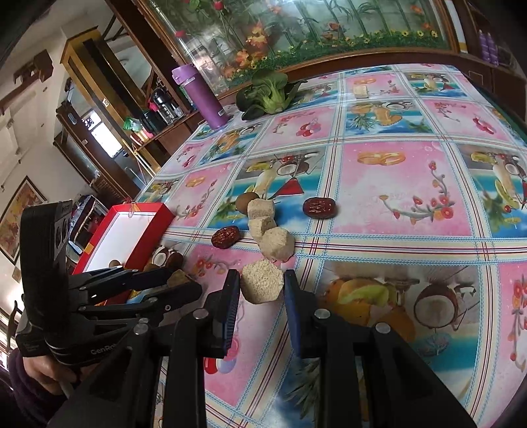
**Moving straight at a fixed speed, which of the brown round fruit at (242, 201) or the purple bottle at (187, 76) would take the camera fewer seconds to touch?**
The brown round fruit

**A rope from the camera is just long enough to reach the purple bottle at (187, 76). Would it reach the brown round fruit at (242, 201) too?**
Yes

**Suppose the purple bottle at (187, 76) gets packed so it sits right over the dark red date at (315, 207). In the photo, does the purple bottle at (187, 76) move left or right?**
Right

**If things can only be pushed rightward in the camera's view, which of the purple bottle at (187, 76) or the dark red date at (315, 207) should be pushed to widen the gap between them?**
The dark red date

